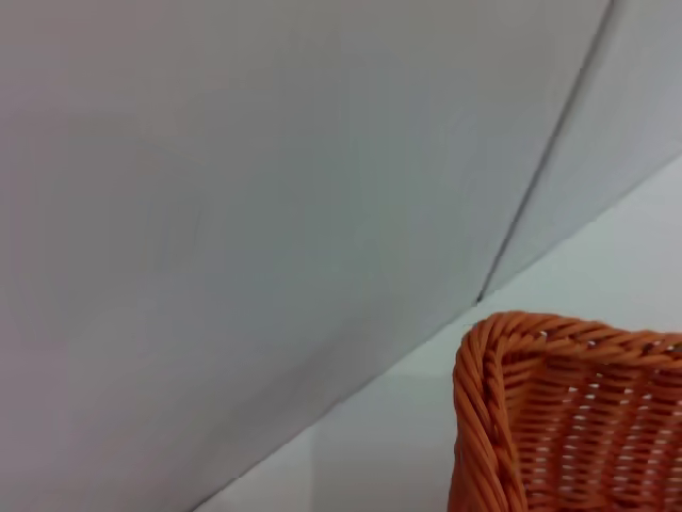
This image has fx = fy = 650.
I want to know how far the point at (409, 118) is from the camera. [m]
0.197 meters

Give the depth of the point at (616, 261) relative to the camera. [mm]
395 millimeters

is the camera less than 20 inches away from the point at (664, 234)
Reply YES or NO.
YES

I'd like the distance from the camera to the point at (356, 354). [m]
0.294 meters

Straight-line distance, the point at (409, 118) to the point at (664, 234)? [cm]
28.6 centimeters

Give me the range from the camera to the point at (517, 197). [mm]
299 millimeters

